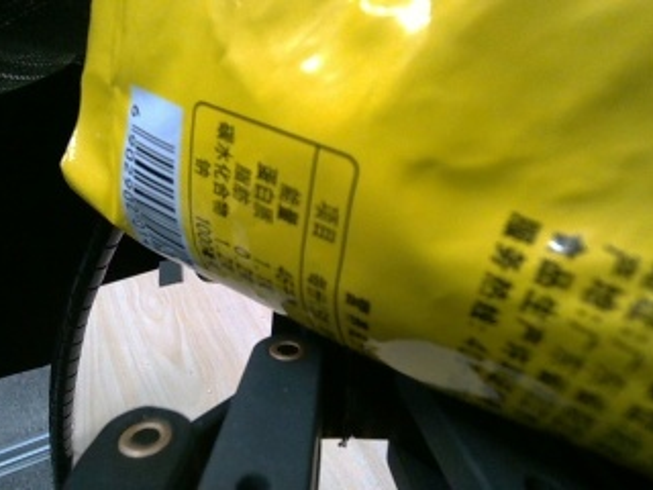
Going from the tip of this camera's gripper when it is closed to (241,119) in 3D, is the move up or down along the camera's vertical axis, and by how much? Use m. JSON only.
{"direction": "up", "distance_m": 0.023}

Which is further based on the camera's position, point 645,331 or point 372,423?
point 372,423

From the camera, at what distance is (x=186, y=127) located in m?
0.062

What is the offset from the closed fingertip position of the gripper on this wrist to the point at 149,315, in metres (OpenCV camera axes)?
(-0.143, 0.051, 0.236)

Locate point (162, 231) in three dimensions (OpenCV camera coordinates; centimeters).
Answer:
(-2.8, -0.2, 7.3)

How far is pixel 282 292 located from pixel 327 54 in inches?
1.35

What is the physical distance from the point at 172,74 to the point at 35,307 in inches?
43.04

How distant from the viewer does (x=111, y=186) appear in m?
0.074

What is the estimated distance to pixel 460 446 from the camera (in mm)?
58

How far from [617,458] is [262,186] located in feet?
0.176

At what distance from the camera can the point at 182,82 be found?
6.1 centimetres

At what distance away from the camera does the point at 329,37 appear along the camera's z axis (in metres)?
0.054

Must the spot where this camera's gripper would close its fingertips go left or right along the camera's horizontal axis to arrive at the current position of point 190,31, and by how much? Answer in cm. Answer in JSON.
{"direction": "left", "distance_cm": 1.8}

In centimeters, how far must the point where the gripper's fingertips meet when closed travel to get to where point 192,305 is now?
27.2

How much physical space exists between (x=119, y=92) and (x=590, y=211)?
6.6cm

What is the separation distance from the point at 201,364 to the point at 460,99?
28.4cm

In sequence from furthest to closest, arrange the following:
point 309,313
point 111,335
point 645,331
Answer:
point 111,335 → point 309,313 → point 645,331

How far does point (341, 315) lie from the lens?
0.064 meters

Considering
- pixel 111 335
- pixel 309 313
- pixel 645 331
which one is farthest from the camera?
pixel 111 335

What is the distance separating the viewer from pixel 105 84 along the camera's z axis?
0.070m

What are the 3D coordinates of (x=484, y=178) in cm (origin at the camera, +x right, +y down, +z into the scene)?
(1.7, -0.7, 4.9)

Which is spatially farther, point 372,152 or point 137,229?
point 137,229

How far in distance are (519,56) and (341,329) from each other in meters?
0.041

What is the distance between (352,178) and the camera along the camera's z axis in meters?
0.054

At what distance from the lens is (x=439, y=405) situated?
0.214 feet

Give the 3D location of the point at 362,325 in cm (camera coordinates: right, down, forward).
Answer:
(0.5, 1.1, 6.3)

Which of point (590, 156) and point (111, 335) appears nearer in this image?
point (590, 156)
